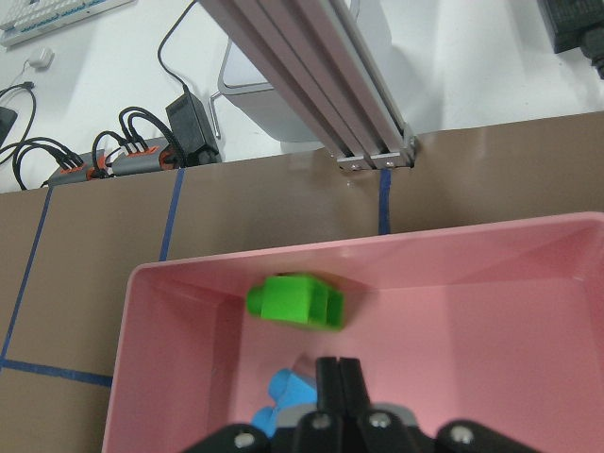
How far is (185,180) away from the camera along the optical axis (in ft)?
1.637

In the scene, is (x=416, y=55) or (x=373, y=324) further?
(x=416, y=55)

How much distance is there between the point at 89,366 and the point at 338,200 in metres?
0.327

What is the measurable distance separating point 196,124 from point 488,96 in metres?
0.362

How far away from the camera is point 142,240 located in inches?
19.66

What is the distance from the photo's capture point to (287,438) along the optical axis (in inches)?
4.43

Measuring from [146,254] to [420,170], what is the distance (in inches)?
12.15

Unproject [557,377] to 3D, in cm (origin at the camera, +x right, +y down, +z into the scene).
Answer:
(16.4, 9.8, 28.3)

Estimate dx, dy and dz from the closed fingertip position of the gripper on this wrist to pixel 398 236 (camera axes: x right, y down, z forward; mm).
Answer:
(43, -52, 94)

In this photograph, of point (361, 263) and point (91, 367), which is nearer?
point (361, 263)

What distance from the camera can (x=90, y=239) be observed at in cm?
54.2

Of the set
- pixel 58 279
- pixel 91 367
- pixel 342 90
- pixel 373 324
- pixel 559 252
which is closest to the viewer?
pixel 559 252

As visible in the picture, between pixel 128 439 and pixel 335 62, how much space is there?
0.299 meters

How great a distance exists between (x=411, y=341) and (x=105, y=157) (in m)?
0.544

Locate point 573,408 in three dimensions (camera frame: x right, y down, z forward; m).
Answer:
(0.170, 0.114, 0.275)

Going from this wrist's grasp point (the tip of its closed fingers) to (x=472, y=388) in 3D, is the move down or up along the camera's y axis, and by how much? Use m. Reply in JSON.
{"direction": "down", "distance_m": 0.054}

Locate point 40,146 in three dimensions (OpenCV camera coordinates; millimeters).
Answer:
(-413, -125, 684)

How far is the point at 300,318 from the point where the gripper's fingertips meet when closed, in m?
0.161

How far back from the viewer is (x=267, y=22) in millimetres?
235

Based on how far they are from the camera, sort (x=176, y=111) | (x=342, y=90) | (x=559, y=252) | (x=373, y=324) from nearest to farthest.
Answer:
(x=559, y=252)
(x=342, y=90)
(x=373, y=324)
(x=176, y=111)

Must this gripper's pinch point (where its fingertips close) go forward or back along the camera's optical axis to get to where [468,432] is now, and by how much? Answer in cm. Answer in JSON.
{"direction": "back", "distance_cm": 5.6}

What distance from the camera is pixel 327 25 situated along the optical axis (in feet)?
0.773

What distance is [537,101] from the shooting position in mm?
422

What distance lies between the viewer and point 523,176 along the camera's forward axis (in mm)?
334

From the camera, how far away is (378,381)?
0.333 meters

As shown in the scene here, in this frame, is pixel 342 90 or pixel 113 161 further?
pixel 113 161

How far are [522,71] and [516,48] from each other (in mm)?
29
